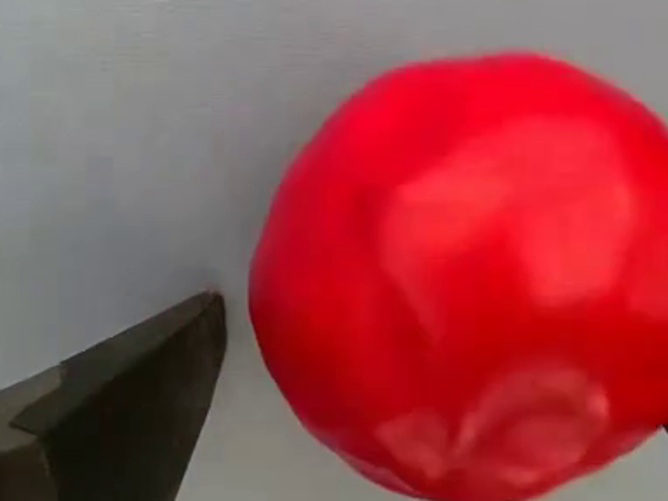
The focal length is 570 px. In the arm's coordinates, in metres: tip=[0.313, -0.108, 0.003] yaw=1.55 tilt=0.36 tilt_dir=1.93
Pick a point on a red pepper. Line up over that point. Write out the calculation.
Red pepper: pixel (486, 289)
Spot straight below the gripper: (420, 322)
Gap right in the image: about -0.012 m (measured in the arm's xy plane; from this camera angle, the point appears right of the landing spot)
Gap up in the image: about 0.022 m
Image right, in the arm's axes = (cos(yaw), sin(yaw)) = (cos(1.55), sin(1.55)) = (0.021, 1.000)
Image up, in the arm's axes = (-sin(yaw), cos(yaw)) = (-1.000, 0.021)
Move = gap right * image right + gap up * image up = -0.012 * (0.021, 1.000) + 0.022 * (-1.000, 0.021) = (-0.022, -0.012) m
Target = tip + move = (0.313, -0.108) + (-0.022, -0.012) = (0.291, -0.120) m
Distance to move = sqrt((-0.022)^2 + (-0.012)^2) = 0.025 m
Lined up before the move (within 0.02 m)? 0.025 >= 0.02, so no
